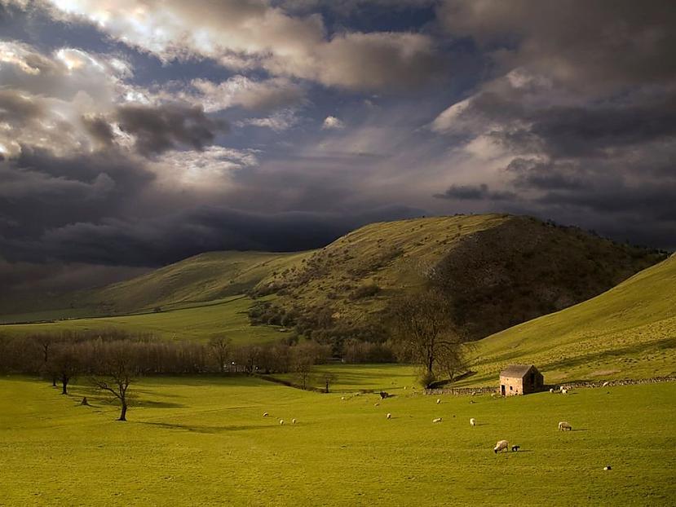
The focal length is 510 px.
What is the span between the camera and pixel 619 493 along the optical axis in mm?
25325

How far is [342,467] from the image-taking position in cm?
3605

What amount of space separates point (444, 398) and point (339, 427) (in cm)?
1848

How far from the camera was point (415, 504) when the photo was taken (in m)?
26.8

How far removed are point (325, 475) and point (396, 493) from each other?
6752mm

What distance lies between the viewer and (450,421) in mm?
50981

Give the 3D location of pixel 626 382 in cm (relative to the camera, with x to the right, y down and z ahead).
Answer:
(3188, 1430, 5606)

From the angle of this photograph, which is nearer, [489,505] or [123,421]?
[489,505]

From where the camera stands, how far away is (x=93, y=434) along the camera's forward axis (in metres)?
60.5

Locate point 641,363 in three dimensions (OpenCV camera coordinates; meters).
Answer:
(37.21, 13.59, 62.27)

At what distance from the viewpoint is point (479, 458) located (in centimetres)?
3480

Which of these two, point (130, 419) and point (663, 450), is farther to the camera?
point (130, 419)

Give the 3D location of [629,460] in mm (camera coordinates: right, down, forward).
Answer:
(17317, 12314, 30197)

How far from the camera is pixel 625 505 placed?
2386cm

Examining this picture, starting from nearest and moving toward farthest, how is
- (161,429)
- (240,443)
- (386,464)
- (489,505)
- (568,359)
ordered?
(489,505), (386,464), (240,443), (161,429), (568,359)

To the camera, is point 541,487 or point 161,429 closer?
point 541,487

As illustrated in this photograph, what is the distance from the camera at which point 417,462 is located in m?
35.7

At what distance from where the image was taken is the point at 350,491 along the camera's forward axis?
29.8m

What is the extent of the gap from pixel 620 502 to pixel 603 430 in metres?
14.7

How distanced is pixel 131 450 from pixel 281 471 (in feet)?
68.1

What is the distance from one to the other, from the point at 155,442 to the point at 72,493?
21.9 metres

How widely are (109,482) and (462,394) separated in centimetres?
4746

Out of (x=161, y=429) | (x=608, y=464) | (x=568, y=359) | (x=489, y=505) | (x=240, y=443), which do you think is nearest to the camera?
(x=489, y=505)
